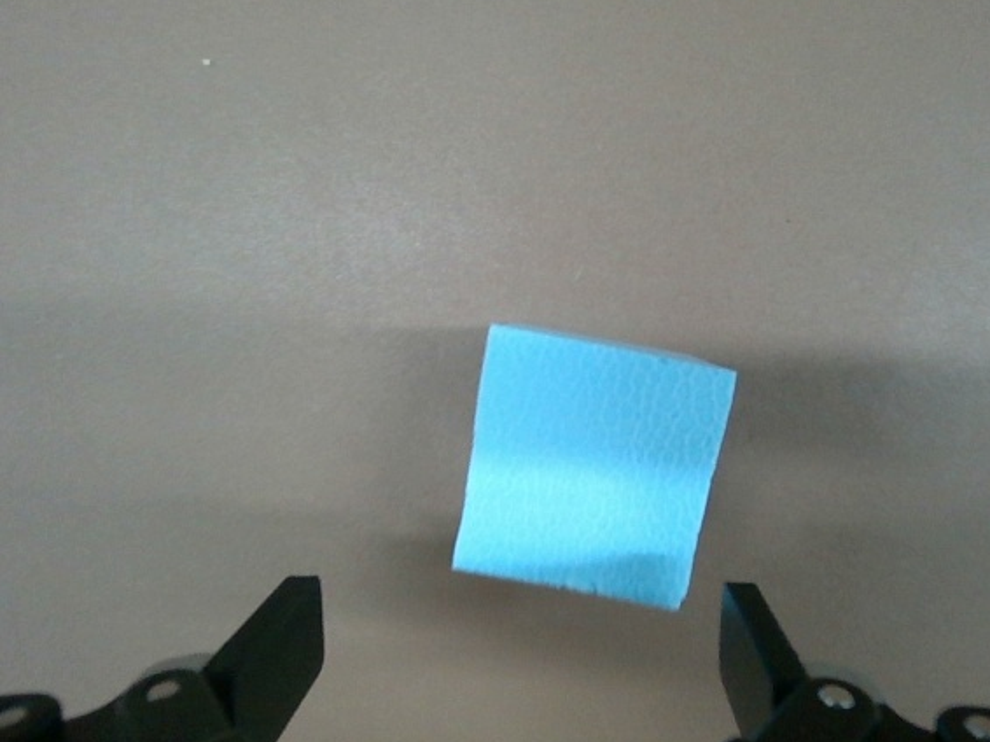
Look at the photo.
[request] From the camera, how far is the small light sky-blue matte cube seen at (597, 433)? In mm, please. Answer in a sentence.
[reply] The small light sky-blue matte cube seen at (597, 433) lies at roughly 146 millimetres from the camera.
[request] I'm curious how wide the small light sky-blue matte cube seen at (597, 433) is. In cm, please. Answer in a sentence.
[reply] The small light sky-blue matte cube seen at (597, 433) measures 5.1 centimetres across.
